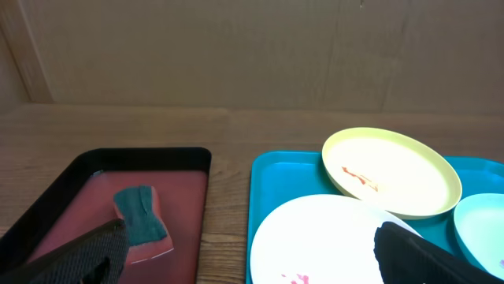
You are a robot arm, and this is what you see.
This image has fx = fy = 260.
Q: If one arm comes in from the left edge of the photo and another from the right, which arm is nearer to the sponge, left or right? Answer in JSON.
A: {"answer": "left"}
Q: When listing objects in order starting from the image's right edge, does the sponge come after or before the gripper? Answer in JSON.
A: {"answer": "after"}
